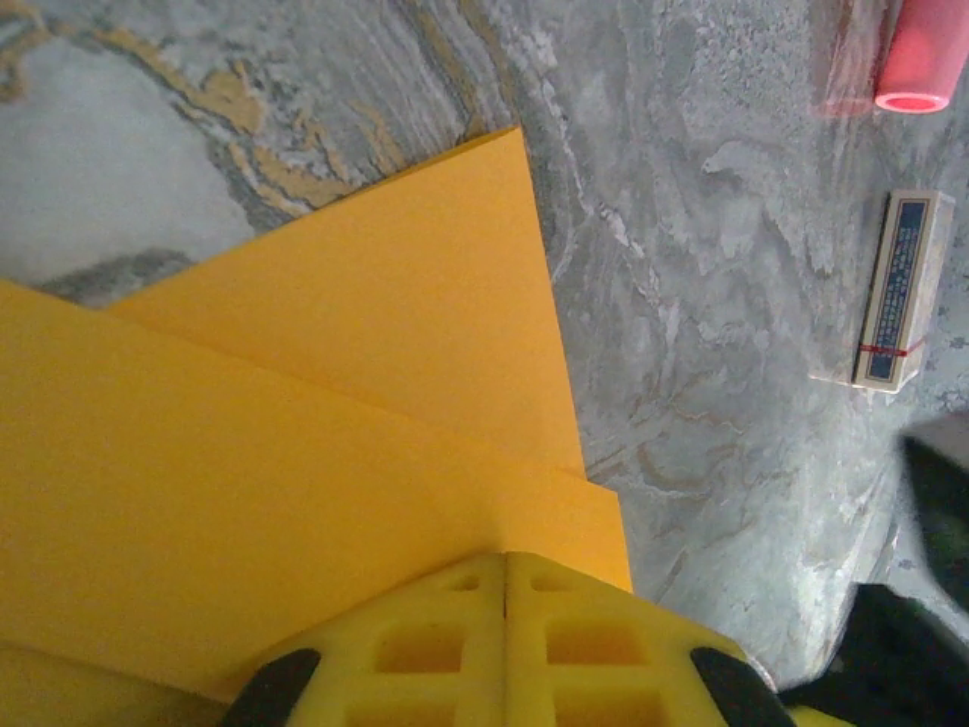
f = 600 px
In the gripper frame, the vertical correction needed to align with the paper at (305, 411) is 40 mm up.
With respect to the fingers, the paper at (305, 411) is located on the left.
